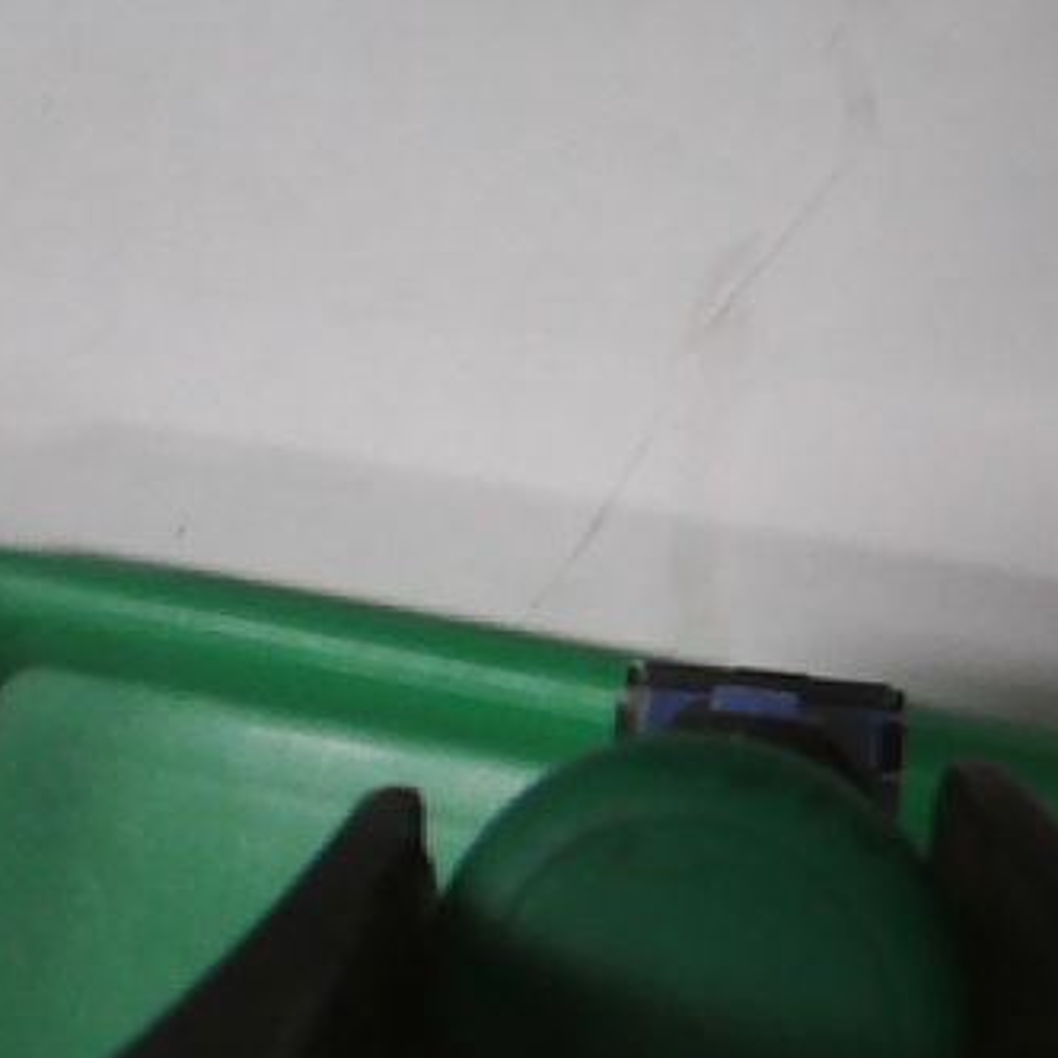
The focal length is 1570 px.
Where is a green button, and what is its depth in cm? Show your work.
Location: (696, 1046)
Endpoints: (434, 1003), (960, 1003)
Apparent size = 960 - 434 = 526 px
Actual size ≈ 3.4 cm
Depth = focal length × actual size / apparent size = 1570 × 3.4 / 526 = 10.1 cm
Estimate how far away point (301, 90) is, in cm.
29.0
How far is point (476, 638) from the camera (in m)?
0.246
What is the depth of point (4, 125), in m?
0.296
